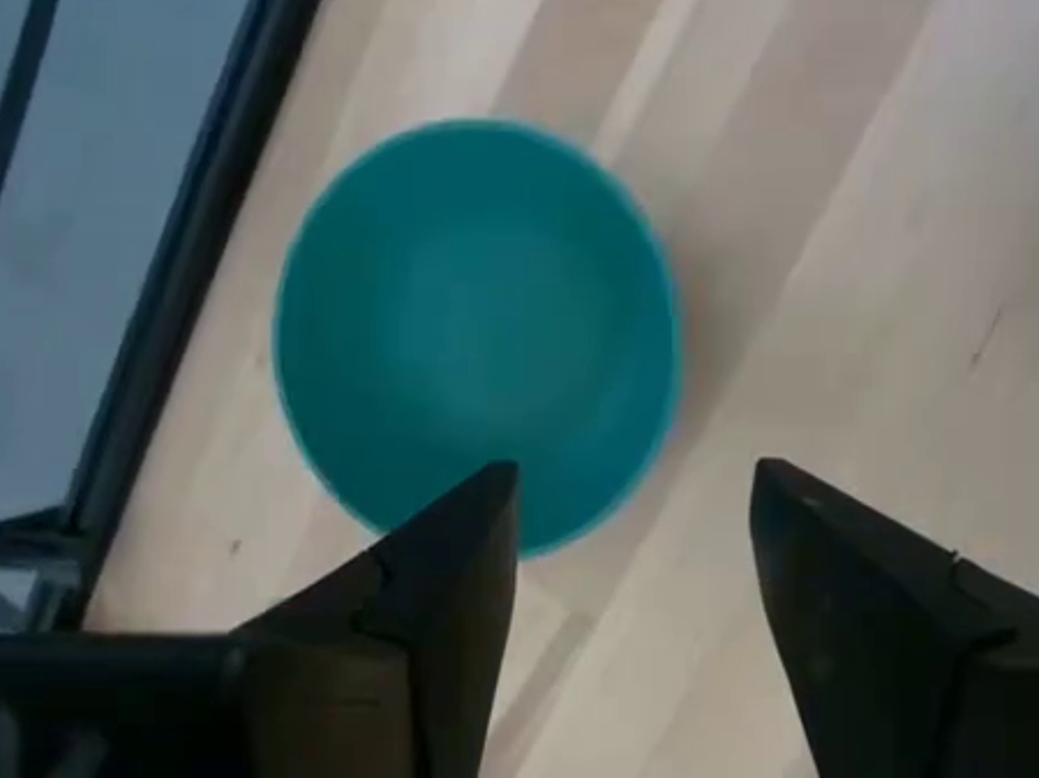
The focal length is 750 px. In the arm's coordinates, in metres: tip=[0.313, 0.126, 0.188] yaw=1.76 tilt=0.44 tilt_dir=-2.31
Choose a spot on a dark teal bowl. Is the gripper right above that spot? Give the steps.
Dark teal bowl: pixel (476, 326)
Going straight down, the gripper lands at: (730, 415)
Gap right in the image ≈ -0.107 m
Gap up in the image ≈ 0.037 m
Image right, in the arm's axes = (cos(yaw), sin(yaw)) = (cos(1.76), sin(1.76)) = (-0.188, 0.982)
Image up, in the arm's axes = (-sin(yaw), cos(yaw)) = (-0.982, -0.188)
Move = gap right * image right + gap up * image up = -0.107 * (-0.188, 0.982) + 0.037 * (-0.982, -0.188) = (-0.016, -0.112) m
Goal = tip + move = (0.313, 0.126) + (-0.016, -0.112) = (0.297, 0.014) m
Length of the move = sqrt((-0.016)^2 + (-0.112)^2) = 0.113 m
Lined up (within 0.02 m)? 0.113 >= 0.02, so no
